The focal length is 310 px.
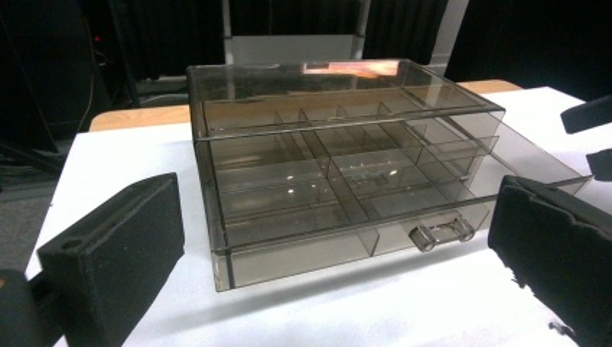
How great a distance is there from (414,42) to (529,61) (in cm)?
144.8

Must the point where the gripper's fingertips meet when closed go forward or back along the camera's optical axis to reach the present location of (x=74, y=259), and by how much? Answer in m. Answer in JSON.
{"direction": "back", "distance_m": 0.060}

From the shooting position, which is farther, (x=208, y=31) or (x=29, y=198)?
(x=208, y=31)

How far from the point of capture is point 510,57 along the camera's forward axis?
1.17 metres

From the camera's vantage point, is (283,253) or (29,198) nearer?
(283,253)

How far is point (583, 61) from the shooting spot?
0.93 metres

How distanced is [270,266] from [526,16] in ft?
4.50

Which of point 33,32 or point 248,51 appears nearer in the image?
point 33,32

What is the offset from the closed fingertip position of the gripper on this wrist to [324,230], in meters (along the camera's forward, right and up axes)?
(0.026, -0.002, -0.018)

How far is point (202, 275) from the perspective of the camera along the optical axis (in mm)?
224

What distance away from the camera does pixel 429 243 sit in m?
0.16

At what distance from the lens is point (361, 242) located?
0.15m

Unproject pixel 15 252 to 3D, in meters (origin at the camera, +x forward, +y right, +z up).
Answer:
(0.969, -0.906, -0.244)

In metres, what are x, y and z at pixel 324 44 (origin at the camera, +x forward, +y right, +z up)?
(1.755, 0.100, 0.727)

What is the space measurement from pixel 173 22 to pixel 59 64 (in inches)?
33.67

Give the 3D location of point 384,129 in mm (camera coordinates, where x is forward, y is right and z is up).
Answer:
(219, 55, 31)

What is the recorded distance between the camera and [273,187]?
213 mm

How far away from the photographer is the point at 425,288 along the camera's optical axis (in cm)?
23.0

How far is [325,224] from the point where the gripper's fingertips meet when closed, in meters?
0.14

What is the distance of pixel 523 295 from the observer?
0.23 metres

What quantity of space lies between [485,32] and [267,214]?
4.645 ft

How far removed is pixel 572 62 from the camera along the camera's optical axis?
0.96 metres

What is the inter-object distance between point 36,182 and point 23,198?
0.285ft

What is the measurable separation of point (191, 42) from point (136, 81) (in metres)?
0.42

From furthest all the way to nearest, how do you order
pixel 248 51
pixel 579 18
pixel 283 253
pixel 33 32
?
pixel 248 51 > pixel 33 32 > pixel 579 18 > pixel 283 253

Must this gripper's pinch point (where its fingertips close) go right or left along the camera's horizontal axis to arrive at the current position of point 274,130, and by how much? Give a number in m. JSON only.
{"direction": "left", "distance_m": 0.028}

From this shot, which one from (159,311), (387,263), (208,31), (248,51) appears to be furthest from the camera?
(208,31)
